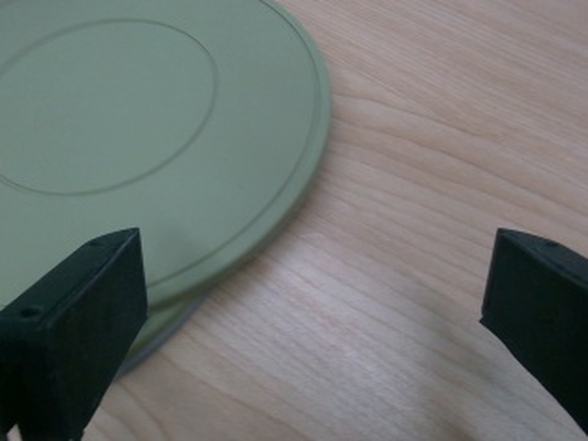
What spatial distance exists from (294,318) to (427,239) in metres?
0.049

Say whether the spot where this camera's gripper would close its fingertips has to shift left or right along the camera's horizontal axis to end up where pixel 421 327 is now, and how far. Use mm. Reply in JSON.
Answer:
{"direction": "right", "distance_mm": 31}

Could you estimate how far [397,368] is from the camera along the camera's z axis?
10.9cm

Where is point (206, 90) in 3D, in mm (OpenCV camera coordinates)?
(-31, -46, 141)

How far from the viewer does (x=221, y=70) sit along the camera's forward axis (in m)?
0.145

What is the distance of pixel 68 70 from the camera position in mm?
143

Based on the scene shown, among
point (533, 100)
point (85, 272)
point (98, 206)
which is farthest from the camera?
point (533, 100)

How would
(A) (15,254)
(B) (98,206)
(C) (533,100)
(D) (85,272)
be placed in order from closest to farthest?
(D) (85,272)
(A) (15,254)
(B) (98,206)
(C) (533,100)

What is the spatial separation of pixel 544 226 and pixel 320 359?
84mm

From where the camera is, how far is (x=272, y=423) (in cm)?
10.2

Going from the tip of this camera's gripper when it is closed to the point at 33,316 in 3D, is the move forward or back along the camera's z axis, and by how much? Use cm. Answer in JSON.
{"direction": "back", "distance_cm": 5.5}

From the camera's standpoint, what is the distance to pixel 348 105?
0.506 ft

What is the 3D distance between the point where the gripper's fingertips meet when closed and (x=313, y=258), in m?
0.012

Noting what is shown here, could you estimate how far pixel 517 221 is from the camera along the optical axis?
0.130 metres

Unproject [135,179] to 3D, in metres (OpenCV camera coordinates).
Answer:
(-0.050, -0.013, 0.125)

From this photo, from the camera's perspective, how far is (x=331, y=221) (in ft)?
0.426

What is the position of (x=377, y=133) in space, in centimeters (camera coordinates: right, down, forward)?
(3.1, -3.2, 14.8)

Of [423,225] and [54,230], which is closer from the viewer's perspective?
[54,230]

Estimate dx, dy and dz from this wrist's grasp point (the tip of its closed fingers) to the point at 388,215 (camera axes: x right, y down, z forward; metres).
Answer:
(0.026, -0.008, 0.018)

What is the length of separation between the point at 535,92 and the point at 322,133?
0.090 meters

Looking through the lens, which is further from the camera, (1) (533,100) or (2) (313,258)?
(1) (533,100)

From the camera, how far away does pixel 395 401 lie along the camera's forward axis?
0.105 m

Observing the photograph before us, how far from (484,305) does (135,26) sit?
155 mm

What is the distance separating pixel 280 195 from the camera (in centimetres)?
12.5

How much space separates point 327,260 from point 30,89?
0.121 m
